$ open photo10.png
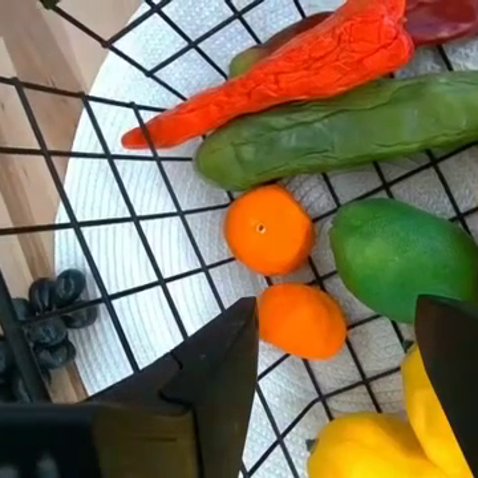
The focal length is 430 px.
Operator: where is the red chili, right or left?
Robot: right
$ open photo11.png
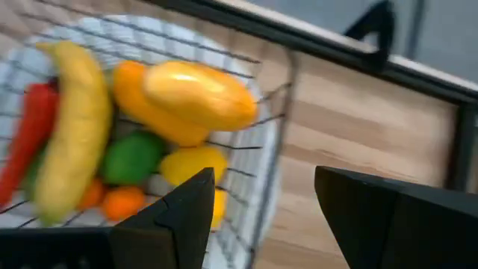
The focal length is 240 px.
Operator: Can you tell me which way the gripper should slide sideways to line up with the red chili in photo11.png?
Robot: left
